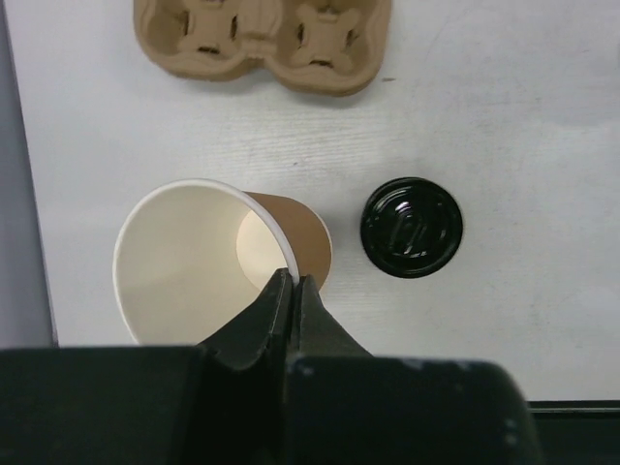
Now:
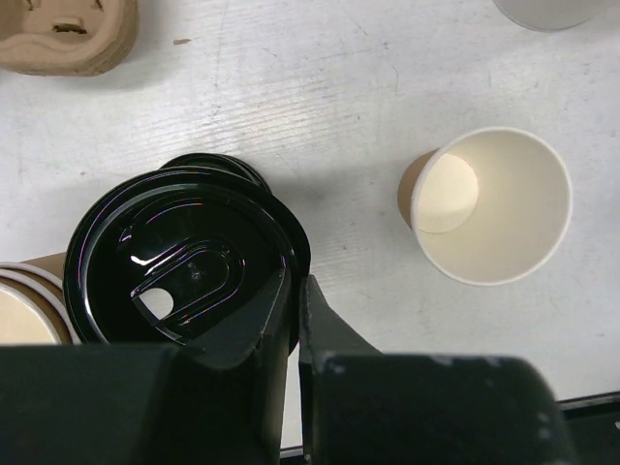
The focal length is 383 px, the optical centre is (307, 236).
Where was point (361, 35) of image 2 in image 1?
[521, 91]
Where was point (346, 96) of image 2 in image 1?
[502, 133]
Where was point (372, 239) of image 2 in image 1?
[504, 243]
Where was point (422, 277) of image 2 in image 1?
[538, 278]
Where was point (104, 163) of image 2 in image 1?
[312, 158]
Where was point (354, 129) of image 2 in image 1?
[504, 158]
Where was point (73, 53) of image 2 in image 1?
[343, 82]
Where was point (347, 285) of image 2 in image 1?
[478, 275]
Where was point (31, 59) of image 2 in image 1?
[315, 83]
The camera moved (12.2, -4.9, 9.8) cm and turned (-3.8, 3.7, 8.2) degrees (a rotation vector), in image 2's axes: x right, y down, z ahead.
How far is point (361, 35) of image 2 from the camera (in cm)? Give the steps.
In image 1: (521, 91)
Lens distortion: small
Without the rotation = (521, 91) rotated by (3.8, -3.7, -8.2) degrees = (471, 39)
Parallax in x = 471 - 361 = 110 px
Pixels from centre = 471 - 307 = 164 px
Depth = (focal length × move right - pixels from centre × move ahead) / parallax = (383 × 12.2 - 164 × 9.8) / 110 = (4672.6 - 1607.2) / 110 = 3065.4 / 110 = 27.9 cm
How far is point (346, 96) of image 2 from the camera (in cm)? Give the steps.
In image 1: (502, 133)
Lens distortion: small
Without the rotation = (502, 133) rotated by (3.8, -3.7, -8.2) degrees = (458, 84)
Parallax in x = 458 - 346 = 112 px
Pixels from centre = 458 - 307 = 151 px
Depth = (focal length × move right - pixels from centre × move ahead) / parallax = (383 × 12.2 - 151 × 9.8) / 112 = (4672.6 - 1479.8) / 112 = 3192.8 / 112 = 28.5 cm
